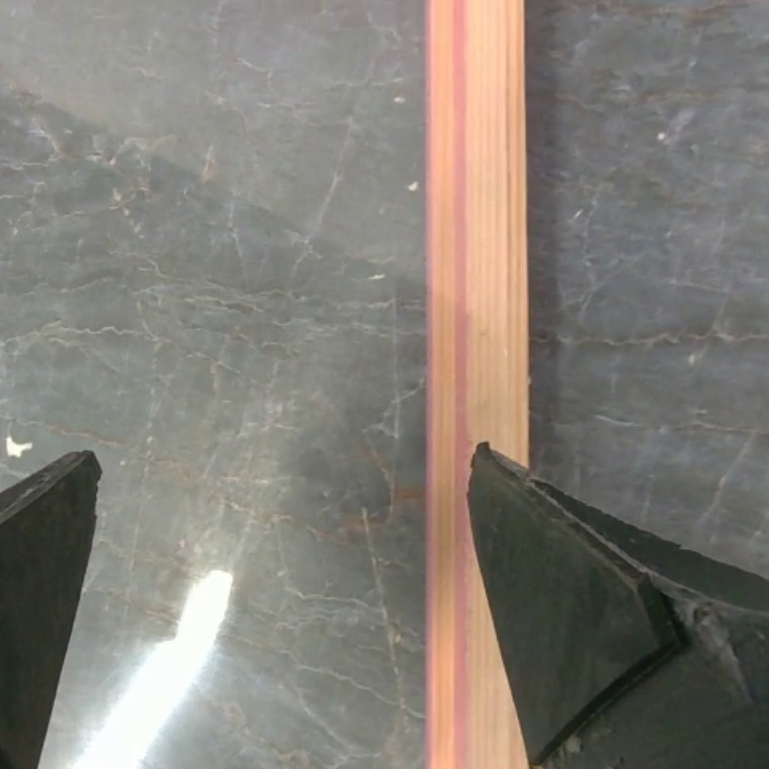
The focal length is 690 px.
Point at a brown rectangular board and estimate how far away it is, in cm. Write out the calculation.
Location: (478, 143)
Opposite edges: (428, 384), (527, 384)
Size in pixels = 527 − 428 = 99 px
Physical size ≈ 2.6 cm
Depth = focal length × physical size / size in pixels = 690 × 2.6 / 99 = 18.1 cm
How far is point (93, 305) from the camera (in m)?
0.23
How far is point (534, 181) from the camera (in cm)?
18.5
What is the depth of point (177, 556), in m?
0.21
